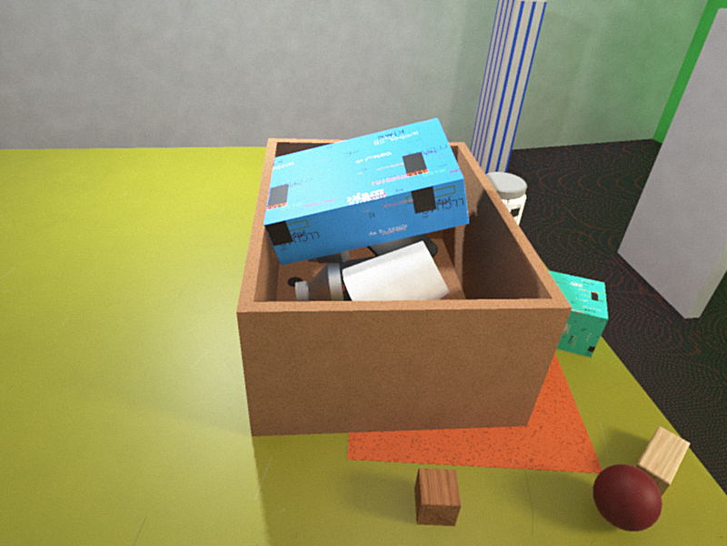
The range from the camera to the ball at [627, 498] is 17 inches.
From the lens, the box at [364, 193] is about 22 inches away.
The cup at [396, 277] and the ball at [627, 498] sit about 11 inches from each other.
Along the camera's viewing axis, the block at [436, 497] is 18 inches out.
